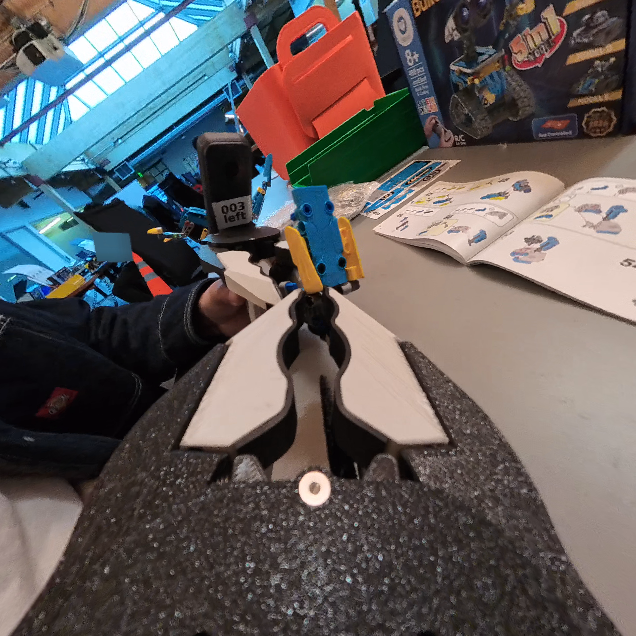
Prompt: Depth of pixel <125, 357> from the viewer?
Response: 380 mm

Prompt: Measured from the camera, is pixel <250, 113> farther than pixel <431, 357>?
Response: yes

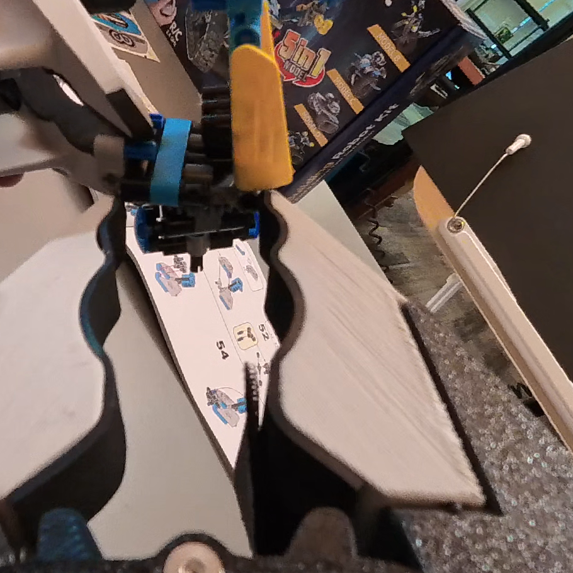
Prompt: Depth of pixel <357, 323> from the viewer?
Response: 93 mm

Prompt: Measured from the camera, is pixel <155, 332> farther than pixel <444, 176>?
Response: no

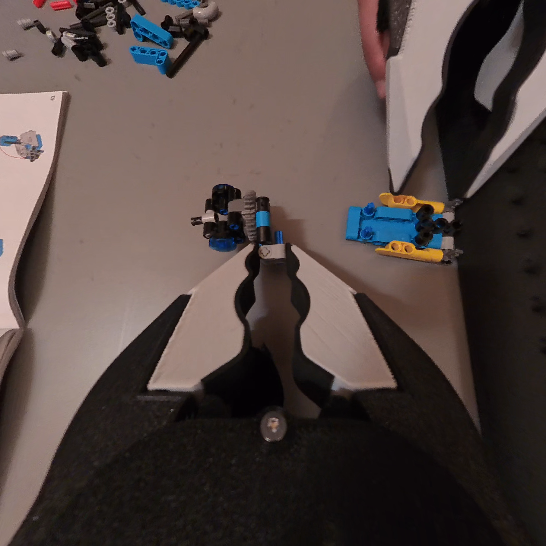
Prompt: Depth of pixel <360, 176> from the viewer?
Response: 172 mm

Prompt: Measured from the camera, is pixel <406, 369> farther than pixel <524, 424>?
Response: no

